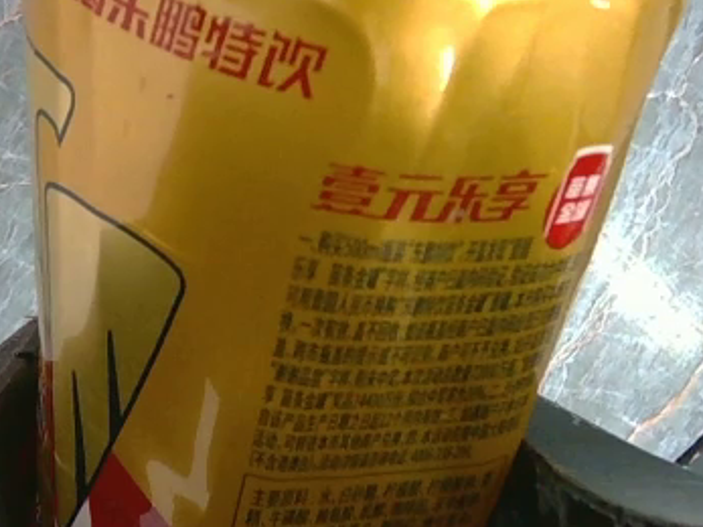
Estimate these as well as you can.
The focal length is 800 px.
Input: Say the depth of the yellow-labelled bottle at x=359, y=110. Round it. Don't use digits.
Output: six centimetres
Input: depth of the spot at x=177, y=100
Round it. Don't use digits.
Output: six centimetres
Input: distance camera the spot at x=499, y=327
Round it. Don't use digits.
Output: eight centimetres
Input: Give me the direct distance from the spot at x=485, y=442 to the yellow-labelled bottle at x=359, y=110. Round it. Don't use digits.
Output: four centimetres
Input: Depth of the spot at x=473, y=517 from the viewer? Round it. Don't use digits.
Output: nine centimetres
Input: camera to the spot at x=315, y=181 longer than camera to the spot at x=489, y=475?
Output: no
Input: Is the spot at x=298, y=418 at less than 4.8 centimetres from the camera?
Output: no
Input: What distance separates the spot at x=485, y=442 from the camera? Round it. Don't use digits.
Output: nine centimetres
